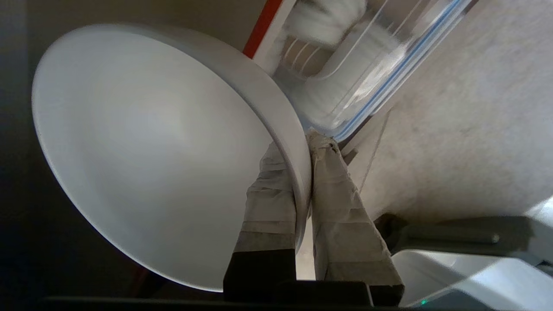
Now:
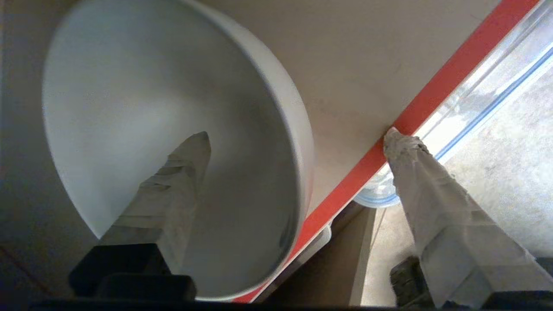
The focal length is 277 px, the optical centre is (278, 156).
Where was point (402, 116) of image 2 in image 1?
[259, 13]
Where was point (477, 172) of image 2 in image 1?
[453, 134]
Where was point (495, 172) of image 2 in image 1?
[470, 134]
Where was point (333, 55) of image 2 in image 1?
out of view
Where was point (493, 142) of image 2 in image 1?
[468, 106]
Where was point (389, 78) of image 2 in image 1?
out of view
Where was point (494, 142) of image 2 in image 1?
[469, 105]
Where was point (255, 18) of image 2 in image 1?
out of view
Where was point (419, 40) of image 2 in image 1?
out of view
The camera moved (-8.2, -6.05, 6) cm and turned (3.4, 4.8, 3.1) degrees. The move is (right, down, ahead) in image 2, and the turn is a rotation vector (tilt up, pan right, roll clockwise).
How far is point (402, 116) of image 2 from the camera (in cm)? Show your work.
In image 1: (259, 13)
Lens distortion: small
Without the rotation = (259, 13) rotated by (-3.4, -4.8, -3.1) degrees = (229, 34)
Parallax in x = 229 - 402 = -173 px
Pixels from centre = 229 - 278 = -49 px
Depth = (focal length * move right - pixels from centre * move ahead) / parallax = (277 * (-8.2) - (-49) * 6) / (-173) = (-2271.4 - (-294)) / (-173) = -1977.4 / (-173) = 11.4 cm
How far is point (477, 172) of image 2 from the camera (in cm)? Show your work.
In image 1: (453, 134)
Lens distortion: small
Without the rotation = (453, 134) rotated by (-3.4, -4.8, -3.1) degrees = (421, 143)
Parallax in x = 421 - 477 = -56 px
Pixels from centre = 421 - 278 = 143 px
Depth = (focal length * move right - pixels from centre * move ahead) / parallax = (277 * (-8.2) - 143 * 6) / (-56) = (-2271.4 - 858) / (-56) = -3129.4 / (-56) = 55.9 cm
